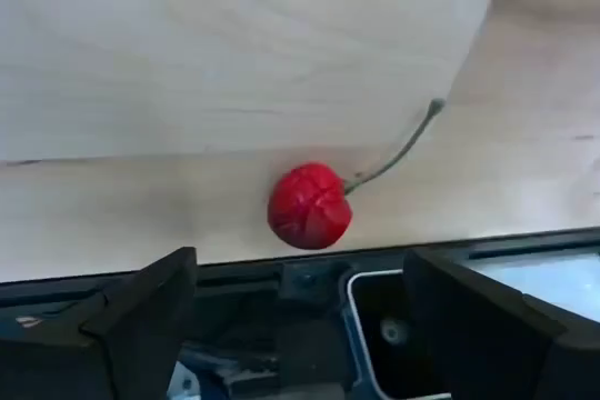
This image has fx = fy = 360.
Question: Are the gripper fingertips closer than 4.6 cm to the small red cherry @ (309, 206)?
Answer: yes

